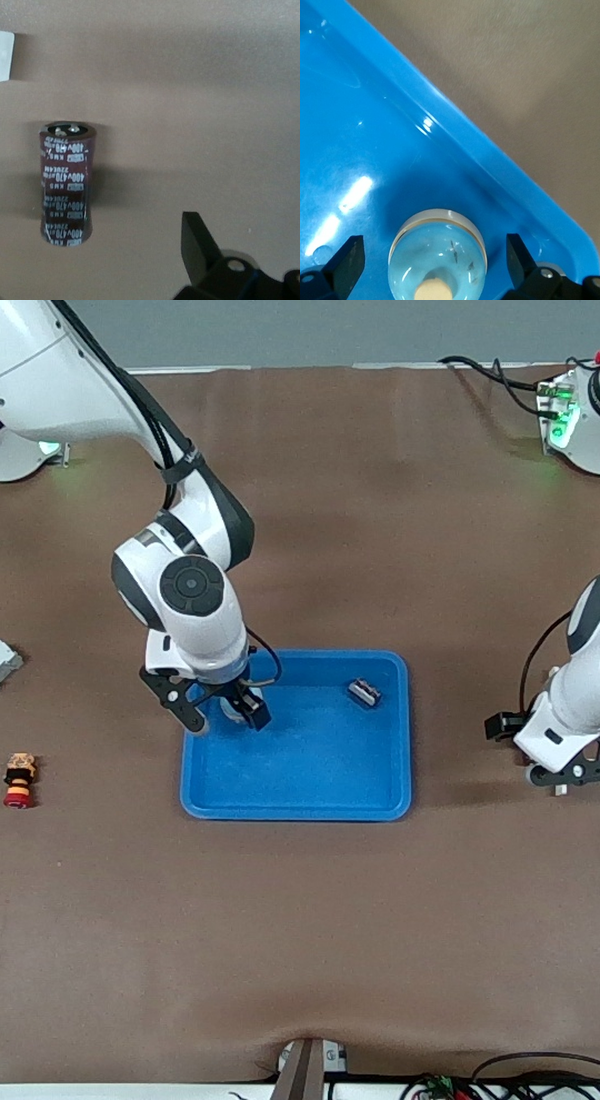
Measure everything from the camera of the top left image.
Query: What's the distance between the gripper's fingertips and the dark maroon electrolytic capacitor at (x=65, y=183) (mm)?
Result: 27 mm
